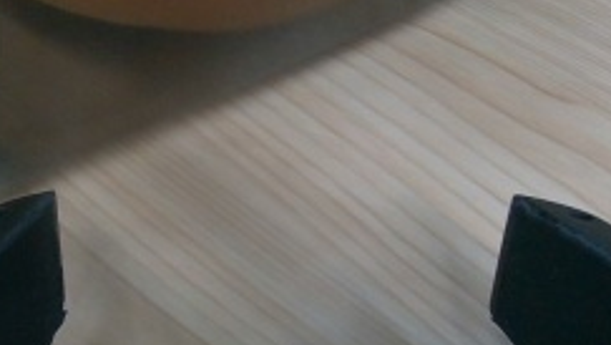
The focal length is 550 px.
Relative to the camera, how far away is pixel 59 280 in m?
0.084

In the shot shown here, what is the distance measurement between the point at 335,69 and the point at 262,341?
81 millimetres

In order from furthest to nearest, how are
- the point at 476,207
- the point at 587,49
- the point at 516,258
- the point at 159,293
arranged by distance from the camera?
1. the point at 587,49
2. the point at 476,207
3. the point at 159,293
4. the point at 516,258

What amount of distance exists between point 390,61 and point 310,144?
0.130ft

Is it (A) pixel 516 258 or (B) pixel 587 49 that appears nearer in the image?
(A) pixel 516 258

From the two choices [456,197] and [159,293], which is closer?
[159,293]

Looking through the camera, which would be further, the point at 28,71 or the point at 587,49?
the point at 587,49

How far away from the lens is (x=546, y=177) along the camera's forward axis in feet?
0.487

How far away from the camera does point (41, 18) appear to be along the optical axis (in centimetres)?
15.2

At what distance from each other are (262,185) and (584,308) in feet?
0.244

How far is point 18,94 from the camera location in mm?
136

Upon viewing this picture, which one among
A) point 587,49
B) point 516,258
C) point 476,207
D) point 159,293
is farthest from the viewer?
point 587,49

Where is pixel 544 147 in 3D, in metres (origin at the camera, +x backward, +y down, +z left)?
(-0.154, -0.006, -0.061)

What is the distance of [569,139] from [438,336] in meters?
0.070

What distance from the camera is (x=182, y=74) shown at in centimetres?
14.8

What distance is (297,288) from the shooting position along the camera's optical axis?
4.72 inches

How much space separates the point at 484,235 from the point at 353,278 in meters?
0.034

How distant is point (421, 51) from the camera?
0.549ft

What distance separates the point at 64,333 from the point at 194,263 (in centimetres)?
3.1

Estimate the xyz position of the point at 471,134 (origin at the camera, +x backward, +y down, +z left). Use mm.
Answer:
(-152, -10, -43)

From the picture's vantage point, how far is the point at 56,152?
12.8 cm

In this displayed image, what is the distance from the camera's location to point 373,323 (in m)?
0.119

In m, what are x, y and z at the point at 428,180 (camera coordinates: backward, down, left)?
(-0.142, 0.002, -0.030)
